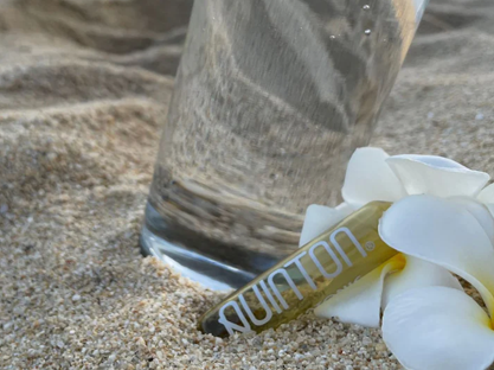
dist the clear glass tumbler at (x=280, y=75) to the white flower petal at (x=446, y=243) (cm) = 9
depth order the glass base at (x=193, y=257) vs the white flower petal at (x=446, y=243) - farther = glass base
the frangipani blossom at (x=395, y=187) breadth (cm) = 6
